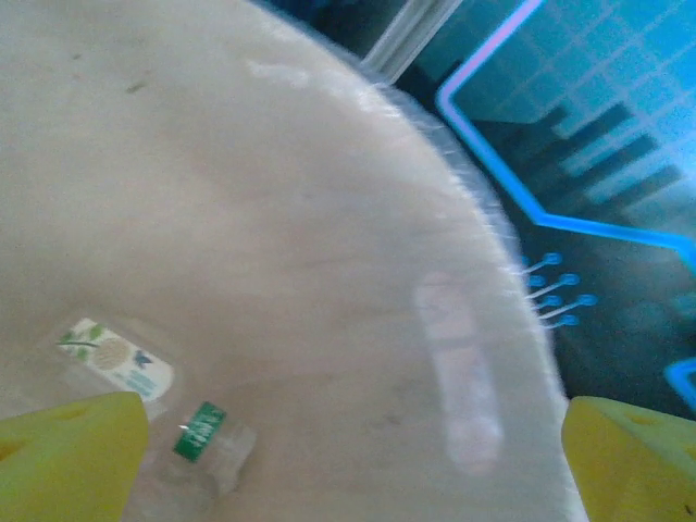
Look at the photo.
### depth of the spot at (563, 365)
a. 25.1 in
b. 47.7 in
a.

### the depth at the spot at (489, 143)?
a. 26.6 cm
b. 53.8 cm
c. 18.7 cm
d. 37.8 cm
b.

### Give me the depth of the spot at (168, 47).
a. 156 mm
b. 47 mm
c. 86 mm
a.

